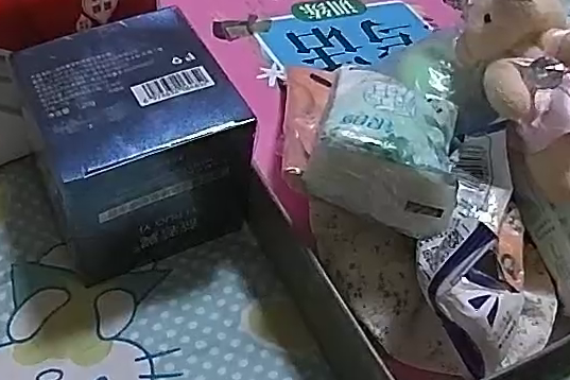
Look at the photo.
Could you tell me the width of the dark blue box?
7.7 centimeters
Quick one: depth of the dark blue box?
22.2 centimeters
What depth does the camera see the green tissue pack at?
20.7 centimeters
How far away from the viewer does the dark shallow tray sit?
25.0 centimeters
